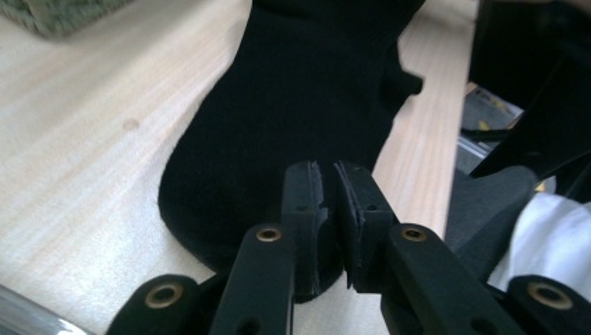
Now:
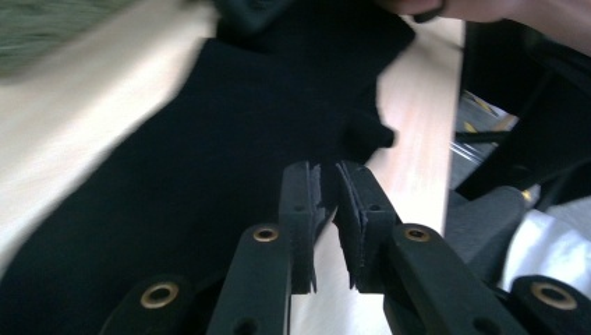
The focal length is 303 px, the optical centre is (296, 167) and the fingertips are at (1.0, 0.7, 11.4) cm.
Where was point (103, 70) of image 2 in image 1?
[141, 35]
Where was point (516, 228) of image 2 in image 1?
[523, 207]
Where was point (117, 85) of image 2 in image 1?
[154, 48]
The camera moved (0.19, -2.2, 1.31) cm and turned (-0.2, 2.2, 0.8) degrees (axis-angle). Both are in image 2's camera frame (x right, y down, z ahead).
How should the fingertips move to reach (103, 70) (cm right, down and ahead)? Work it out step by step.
In image 1: (141, 35)
Lens distortion: small
With the camera's turn undone = (141, 35) rotated by (0.2, -2.2, -0.8) degrees = (124, 33)
Shift in y = 33 - 70 = -37 px
Pixels from centre = 33 - 167 = -134 px
Depth = (focal length * move down - pixels from centre * move ahead) / shift = (303 * (-2.2) - (-134) * 1.31) / (-37) = (-666.6 - (-175.54)) / (-37) = -491.06 / (-37) = 13.3 cm
Right of the camera = (x - centre x) * depth / focal length = (103 - 296) * 13.3 / 303 = -8.5 cm
Down from the camera = (y - centre y) * depth / focal length = (70 - 167) * 13.3 / 303 = -4.3 cm
From the fingertips = (right, down, depth) - fingertips = (-8.5, -4.3, 13.3) - (1.0, 0.7, 11.4) = (-9.5, -5.0, 1.9) cm
Would closing now pinch that exact spot? no
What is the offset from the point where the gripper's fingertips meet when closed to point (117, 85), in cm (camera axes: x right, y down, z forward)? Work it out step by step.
In image 1: (154, 48)
Lens distortion: small
With the camera's turn undone = (154, 48) rotated by (0.2, -2.2, -0.8) degrees = (138, 47)
Shift in y = 47 - 85 = -38 px
Pixels from centre = 47 - 167 = -120 px
Depth = (focal length * move down - pixels from centre * move ahead) / shift = (303 * (-2.2) - (-120) * 1.31) / (-38) = (-666.6 - (-157.2)) / (-38) = -509.4 / (-38) = 13.4 cm
Right of the camera = (x - centre x) * depth / focal length = (117 - 296) * 13.4 / 303 = -7.9 cm
Down from the camera = (y - centre y) * depth / focal length = (85 - 167) * 13.4 / 303 = -3.6 cm
From the fingertips = (right, down, depth) - fingertips = (-7.9, -3.6, 13.4) - (1.0, 0.7, 11.4) = (-8.9, -4.3, 2.0) cm
Would closing now pinch that exact spot? no
